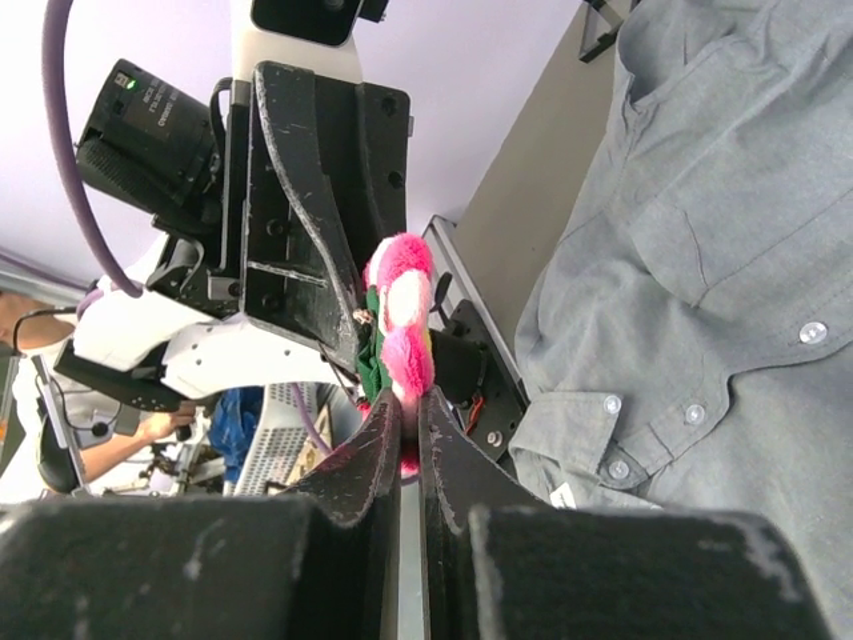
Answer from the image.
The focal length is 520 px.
Which image half, right or left, should the arm drop a lid in so it shares a side with the part of the buttoned garment at x=719, y=267?
[A] left
[B] right
Answer:
[B]
Does the part of the buttoned garment at x=719, y=267 lie within pixel columns 0 to width / 2?
[A] no
[B] yes
Answer:
[A]
